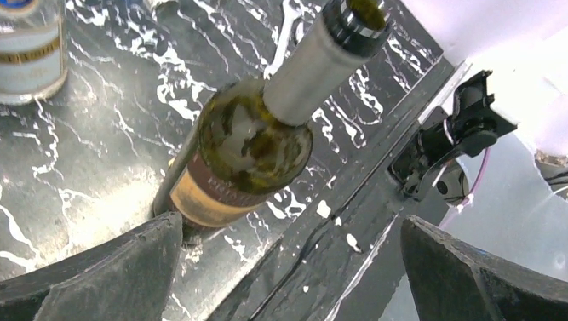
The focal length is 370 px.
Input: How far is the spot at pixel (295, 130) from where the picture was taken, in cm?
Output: 20.1 cm
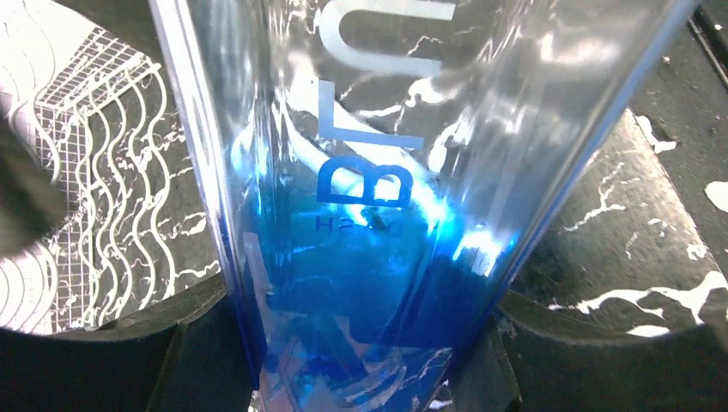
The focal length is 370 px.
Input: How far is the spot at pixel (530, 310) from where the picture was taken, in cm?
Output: 8.4 cm
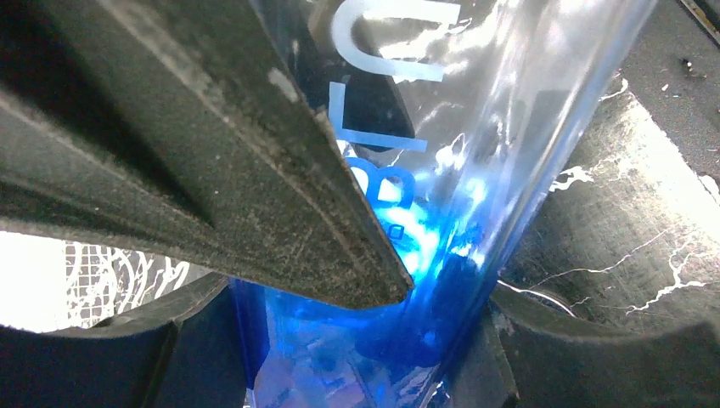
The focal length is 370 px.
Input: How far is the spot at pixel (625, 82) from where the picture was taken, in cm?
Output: 18.0 cm
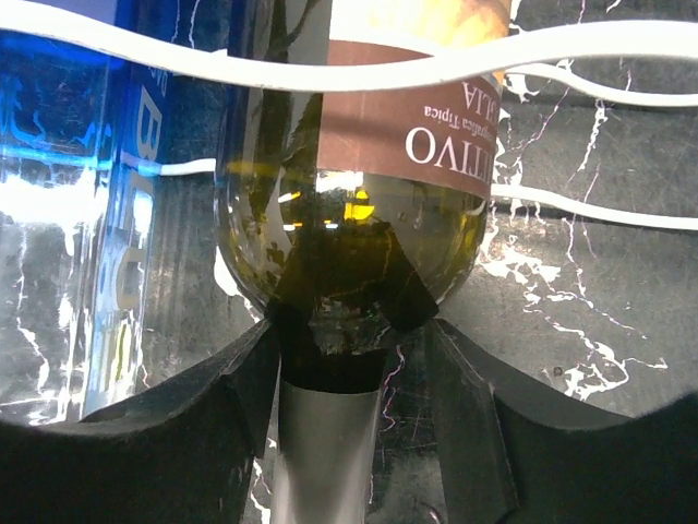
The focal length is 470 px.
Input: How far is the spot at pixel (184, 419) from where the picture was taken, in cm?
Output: 7.2 cm
